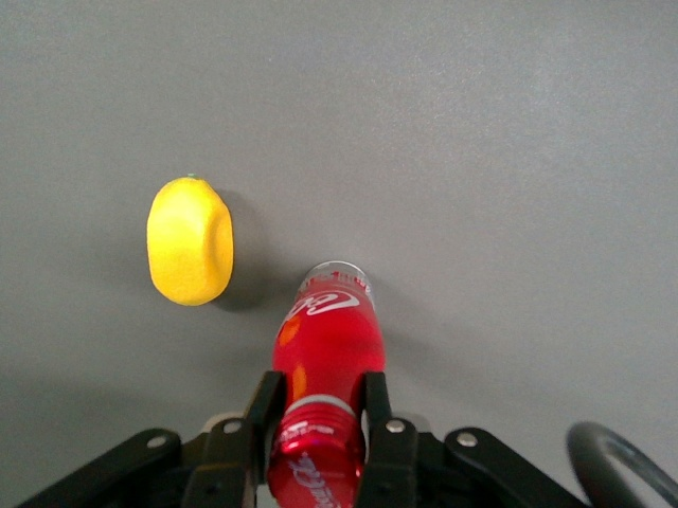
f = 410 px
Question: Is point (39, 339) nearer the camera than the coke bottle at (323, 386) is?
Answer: No.

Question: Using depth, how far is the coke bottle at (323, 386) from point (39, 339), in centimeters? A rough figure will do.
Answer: About 27 cm.

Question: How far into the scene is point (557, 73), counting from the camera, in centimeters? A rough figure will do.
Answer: About 25 cm.

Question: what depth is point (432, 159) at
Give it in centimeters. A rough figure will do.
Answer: About 26 cm.

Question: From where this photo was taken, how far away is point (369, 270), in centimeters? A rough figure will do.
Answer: About 27 cm.

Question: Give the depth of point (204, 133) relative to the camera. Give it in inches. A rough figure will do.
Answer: About 10 in.

